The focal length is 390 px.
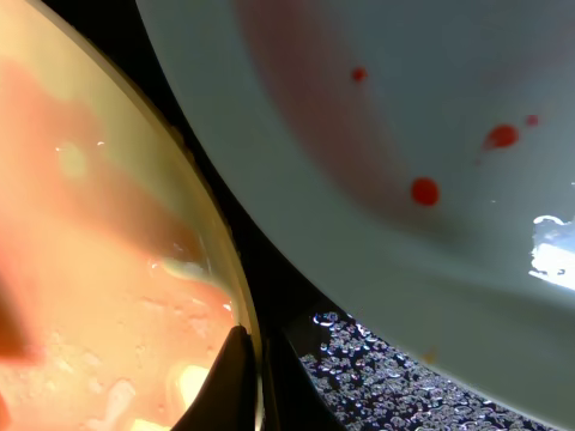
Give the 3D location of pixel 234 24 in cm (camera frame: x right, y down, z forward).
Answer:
(-0.9, -3.2, 6.3)

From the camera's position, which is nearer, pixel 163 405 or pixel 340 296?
pixel 340 296

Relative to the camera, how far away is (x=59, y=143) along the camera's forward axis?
0.271ft

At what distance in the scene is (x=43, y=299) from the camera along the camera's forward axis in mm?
105

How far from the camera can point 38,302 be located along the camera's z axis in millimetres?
106

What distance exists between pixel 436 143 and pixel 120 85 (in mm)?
61

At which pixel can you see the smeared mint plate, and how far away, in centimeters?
(407,143), 7.1 centimeters

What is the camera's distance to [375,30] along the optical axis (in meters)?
0.064

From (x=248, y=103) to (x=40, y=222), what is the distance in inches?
2.60

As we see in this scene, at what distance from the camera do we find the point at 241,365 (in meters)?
0.072

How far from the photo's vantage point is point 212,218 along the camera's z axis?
0.084 meters

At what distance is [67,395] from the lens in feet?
0.390

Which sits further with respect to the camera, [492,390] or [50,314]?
[50,314]

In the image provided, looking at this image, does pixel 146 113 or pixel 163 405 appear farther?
pixel 163 405

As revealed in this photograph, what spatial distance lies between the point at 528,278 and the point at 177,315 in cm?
7.6

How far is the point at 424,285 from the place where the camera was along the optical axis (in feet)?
0.250

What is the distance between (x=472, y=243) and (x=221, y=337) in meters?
0.060

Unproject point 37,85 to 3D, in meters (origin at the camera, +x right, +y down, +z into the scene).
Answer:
(-0.053, -0.028, 0.077)
